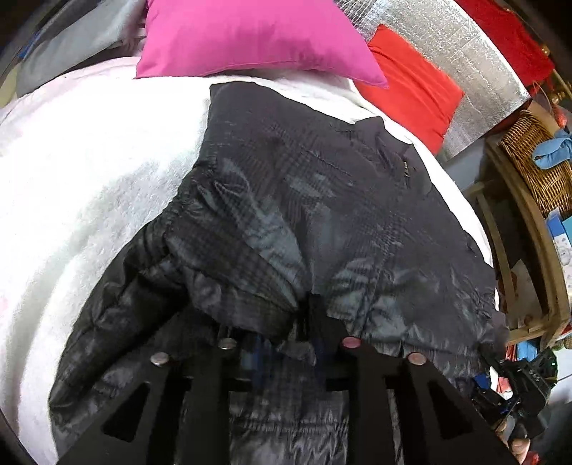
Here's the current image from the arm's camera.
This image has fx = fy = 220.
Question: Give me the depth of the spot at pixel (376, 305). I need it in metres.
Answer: 0.136 m

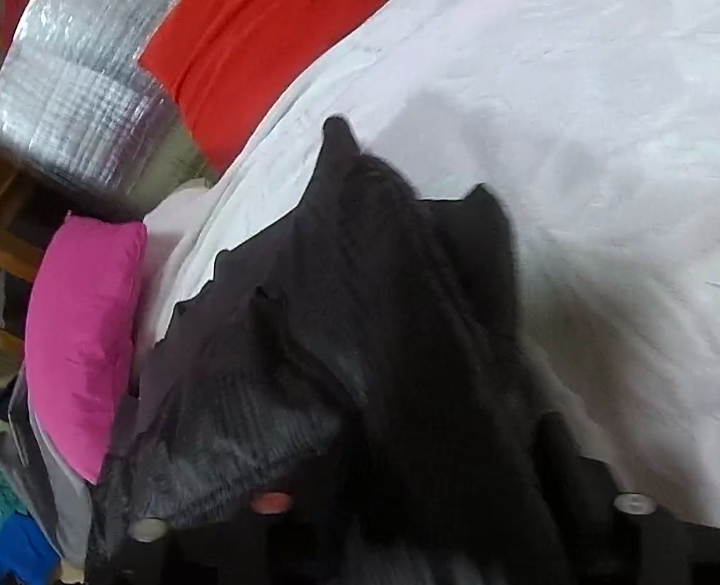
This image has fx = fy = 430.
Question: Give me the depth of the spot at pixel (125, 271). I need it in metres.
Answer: 0.488 m

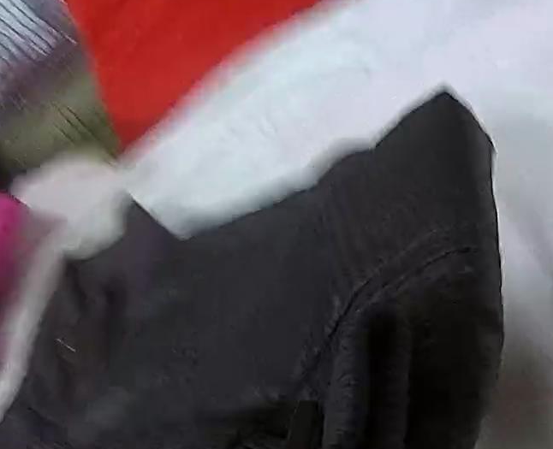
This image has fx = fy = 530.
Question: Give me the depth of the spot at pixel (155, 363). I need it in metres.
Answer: 0.244 m

